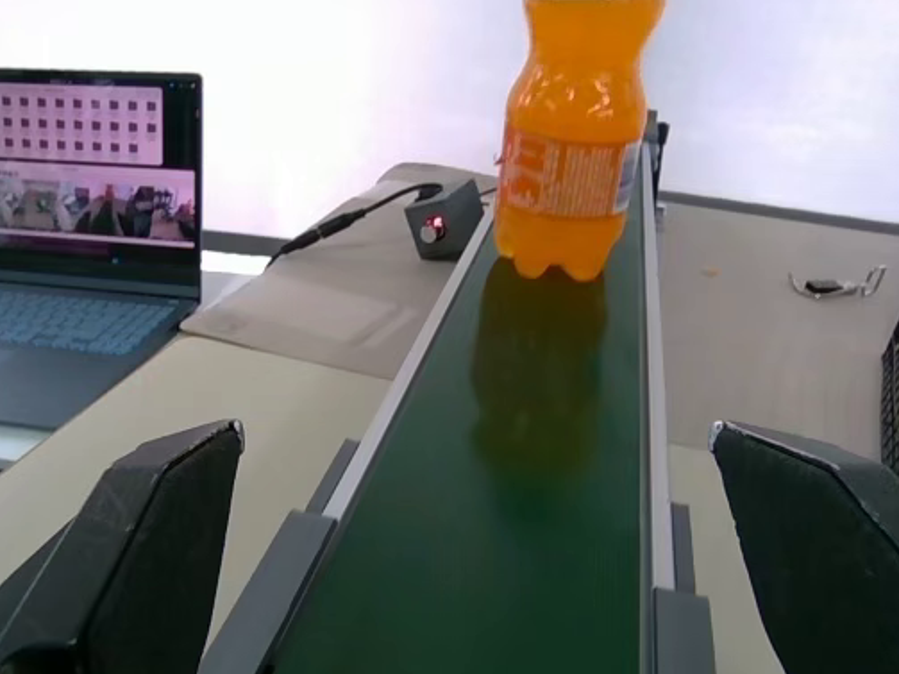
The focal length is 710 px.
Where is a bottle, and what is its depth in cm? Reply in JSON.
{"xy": [578, 111], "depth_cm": 28.9}
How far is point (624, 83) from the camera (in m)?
0.29
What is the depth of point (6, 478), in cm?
32.6
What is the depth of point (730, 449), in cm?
9.8
